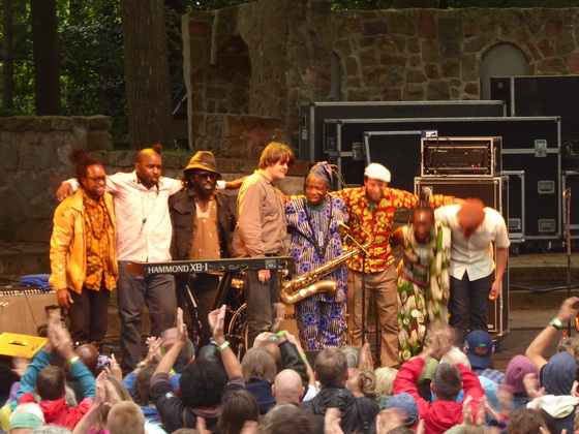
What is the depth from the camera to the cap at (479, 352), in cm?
2950.0
